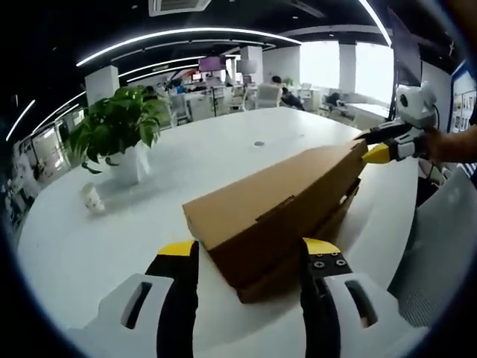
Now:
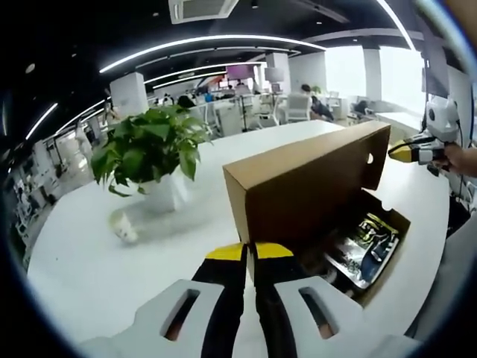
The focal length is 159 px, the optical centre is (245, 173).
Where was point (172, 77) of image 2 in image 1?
[146, 70]
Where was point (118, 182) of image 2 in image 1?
[89, 158]
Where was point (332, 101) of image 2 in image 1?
[304, 92]
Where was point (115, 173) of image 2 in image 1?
[87, 149]
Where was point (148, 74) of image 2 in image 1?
[123, 68]
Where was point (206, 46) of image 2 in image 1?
[181, 39]
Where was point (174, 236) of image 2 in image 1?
[136, 203]
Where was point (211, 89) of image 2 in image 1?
[184, 82]
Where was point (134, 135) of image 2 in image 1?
[105, 113]
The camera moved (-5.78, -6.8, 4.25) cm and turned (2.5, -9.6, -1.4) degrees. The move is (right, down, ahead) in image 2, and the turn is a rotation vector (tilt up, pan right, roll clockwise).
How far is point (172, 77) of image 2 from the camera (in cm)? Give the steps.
Same point in image 1: (146, 70)
Lens distortion: too large to triangulate
Estimated depth ≈ 509.1 cm
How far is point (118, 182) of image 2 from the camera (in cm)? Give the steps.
Same point in image 1: (89, 158)
Lens distortion: too large to triangulate
Estimated depth ≈ 30.9 cm
